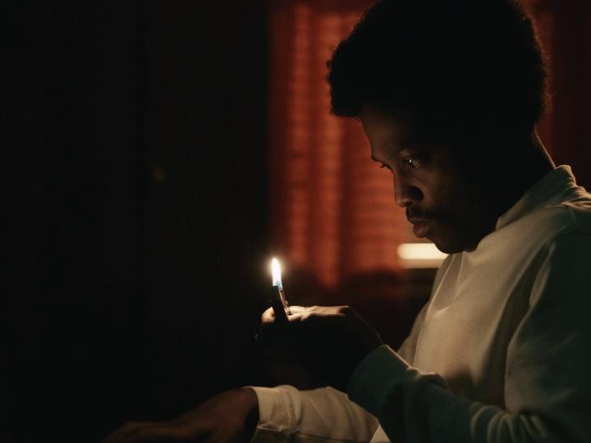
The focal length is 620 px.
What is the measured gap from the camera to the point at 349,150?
9.89 ft

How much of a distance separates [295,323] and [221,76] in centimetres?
191

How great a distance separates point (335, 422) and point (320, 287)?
175cm

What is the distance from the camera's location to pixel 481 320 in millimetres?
888

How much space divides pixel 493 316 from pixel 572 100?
8.45 feet

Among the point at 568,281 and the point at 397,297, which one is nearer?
the point at 568,281

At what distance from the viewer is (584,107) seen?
3.08 meters

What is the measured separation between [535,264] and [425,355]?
0.31 m

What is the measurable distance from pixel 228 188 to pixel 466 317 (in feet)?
5.92

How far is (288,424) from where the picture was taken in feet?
3.98

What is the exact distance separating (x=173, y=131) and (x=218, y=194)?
1.08 ft

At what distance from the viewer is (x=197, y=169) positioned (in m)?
2.53

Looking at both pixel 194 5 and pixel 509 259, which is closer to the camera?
pixel 509 259

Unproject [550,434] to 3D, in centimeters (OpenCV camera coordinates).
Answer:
(28, 23, 68)

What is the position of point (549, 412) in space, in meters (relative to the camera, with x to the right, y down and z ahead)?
(0.28, 0.21, 0.68)

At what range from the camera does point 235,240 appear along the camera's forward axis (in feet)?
8.59

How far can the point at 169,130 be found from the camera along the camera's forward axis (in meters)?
2.41

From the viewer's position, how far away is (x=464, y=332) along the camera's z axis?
919mm

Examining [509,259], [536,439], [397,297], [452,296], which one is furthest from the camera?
[397,297]

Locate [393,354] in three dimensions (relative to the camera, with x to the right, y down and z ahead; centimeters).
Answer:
(13, 18, 85)

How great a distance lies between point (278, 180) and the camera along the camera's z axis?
292 centimetres

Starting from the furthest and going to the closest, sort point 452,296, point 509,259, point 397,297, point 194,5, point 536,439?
point 397,297, point 194,5, point 452,296, point 509,259, point 536,439

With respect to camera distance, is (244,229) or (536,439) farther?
(244,229)
